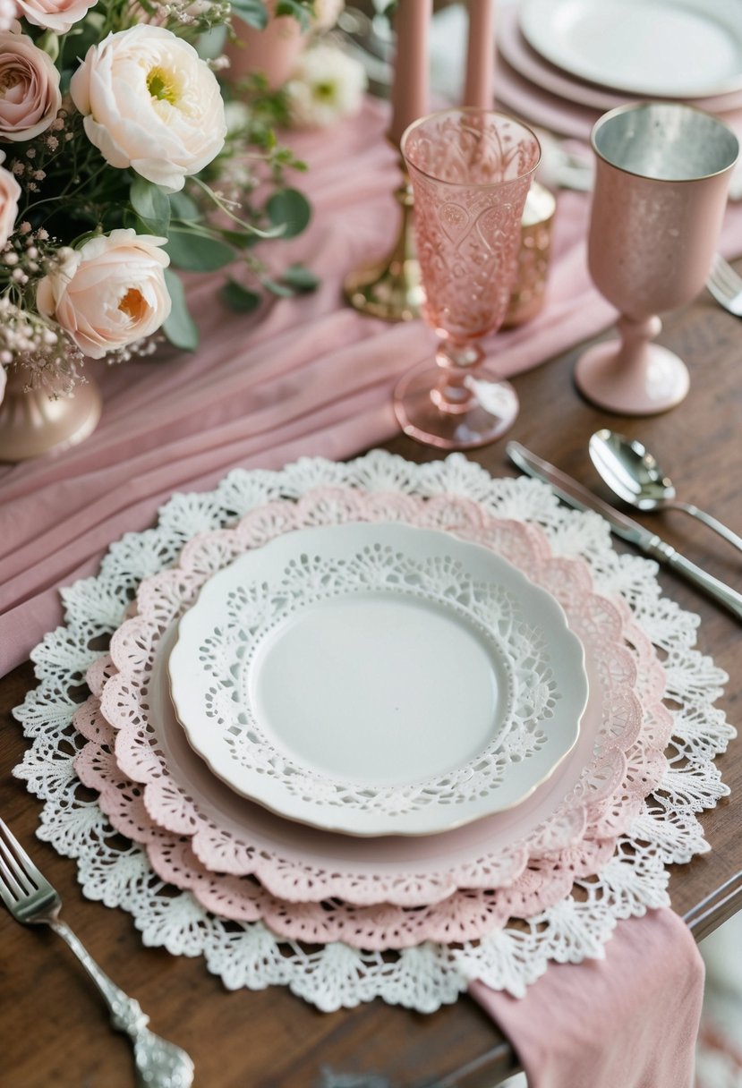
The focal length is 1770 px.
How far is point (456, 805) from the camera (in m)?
0.858
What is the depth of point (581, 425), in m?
1.121
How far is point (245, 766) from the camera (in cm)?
87.4
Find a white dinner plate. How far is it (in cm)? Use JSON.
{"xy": [378, 678], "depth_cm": 93.1}
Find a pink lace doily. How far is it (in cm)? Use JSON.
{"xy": [359, 876], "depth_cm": 83.9}
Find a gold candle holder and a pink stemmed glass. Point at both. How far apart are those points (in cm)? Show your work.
Gold candle holder: pixel (392, 273), depth ≈ 121.2 cm
Pink stemmed glass: pixel (465, 268), depth ≈ 104.4 cm
Gap across the image ≈ 4.7 cm
Depth gap = 121.2 − 104.4 = 16.8 cm
Straight-line distance = √(gap across the image² + depth gap²) = √(4.7² + 16.8²) = 17.4 cm
